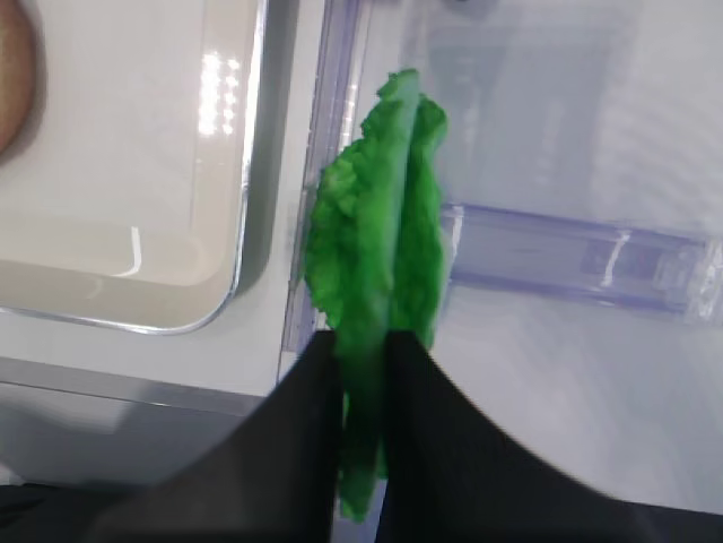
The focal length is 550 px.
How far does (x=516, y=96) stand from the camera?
8.37 inches

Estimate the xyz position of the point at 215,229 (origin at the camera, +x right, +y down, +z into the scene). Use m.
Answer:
(-0.062, -0.010, 0.228)

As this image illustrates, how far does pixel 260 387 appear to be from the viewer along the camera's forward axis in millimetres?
252

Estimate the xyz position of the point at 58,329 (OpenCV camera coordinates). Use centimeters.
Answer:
(-13.5, 3.3, 24.5)

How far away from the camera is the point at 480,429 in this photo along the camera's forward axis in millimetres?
79

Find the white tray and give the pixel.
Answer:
[232,226]

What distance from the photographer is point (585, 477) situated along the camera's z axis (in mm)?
263

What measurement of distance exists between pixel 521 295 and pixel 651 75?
98 millimetres

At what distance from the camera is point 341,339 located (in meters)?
0.11

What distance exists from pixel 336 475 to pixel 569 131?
165mm

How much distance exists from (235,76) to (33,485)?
1.617 feet

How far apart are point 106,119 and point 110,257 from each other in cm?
5.7

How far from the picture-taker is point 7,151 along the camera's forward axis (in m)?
0.22

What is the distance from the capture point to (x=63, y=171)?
8.73 inches

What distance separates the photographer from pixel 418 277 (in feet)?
0.43

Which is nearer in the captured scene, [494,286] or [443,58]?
[443,58]

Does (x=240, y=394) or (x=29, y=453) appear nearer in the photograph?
(x=240, y=394)
